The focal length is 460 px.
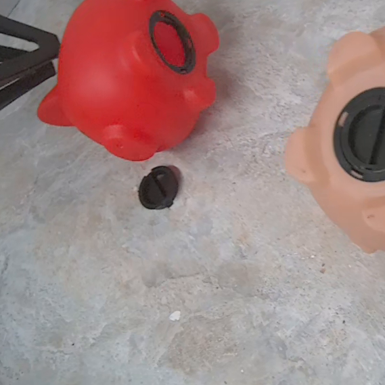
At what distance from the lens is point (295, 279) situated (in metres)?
0.305

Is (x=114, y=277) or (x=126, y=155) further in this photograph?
(x=114, y=277)

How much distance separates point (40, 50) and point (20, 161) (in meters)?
0.157

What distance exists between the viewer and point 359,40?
0.209 metres

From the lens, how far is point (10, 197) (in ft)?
1.661

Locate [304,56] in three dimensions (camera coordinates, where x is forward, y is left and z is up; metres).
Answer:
(0.364, -0.093, 0.103)

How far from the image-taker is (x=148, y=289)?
374mm

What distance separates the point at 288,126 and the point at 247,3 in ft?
0.441

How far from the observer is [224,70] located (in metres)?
0.408

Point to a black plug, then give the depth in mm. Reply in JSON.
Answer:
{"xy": [160, 188], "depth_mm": 394}

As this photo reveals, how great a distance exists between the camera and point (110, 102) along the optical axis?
339mm

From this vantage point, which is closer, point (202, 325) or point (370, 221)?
point (370, 221)

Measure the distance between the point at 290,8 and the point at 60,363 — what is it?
32.8 cm

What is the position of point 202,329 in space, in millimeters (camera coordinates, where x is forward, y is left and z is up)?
(334, -11, -92)

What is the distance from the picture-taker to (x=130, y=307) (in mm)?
378

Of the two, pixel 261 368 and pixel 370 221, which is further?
pixel 261 368

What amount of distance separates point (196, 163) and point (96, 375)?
0.167m

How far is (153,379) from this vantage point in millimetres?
344
